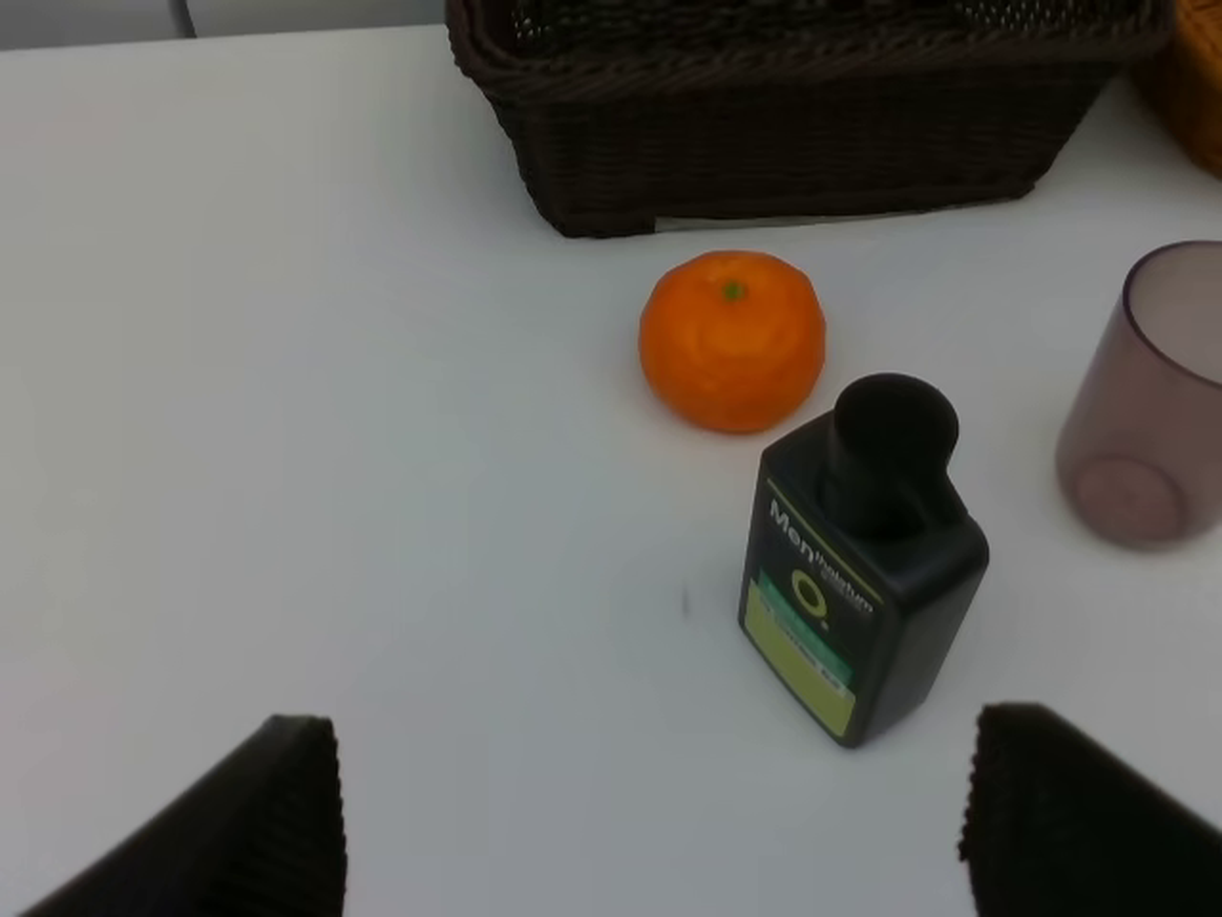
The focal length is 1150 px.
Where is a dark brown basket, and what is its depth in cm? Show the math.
Position in the image: (646, 113)
Endpoints: (499, 118), (1079, 118)
Size in pixels = 1079 - 499 = 580 px
Physical size ≈ 25.0 cm
Distance = focal length × physical size / size in pixels = 1150 × 25.0 / 580 = 49.6 cm
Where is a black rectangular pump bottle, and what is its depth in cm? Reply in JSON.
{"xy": [867, 553], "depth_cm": 31.5}
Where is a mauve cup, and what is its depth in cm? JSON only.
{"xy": [1138, 453], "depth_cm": 39.1}
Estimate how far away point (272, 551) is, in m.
0.43
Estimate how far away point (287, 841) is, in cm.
10.4
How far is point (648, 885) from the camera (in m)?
0.36
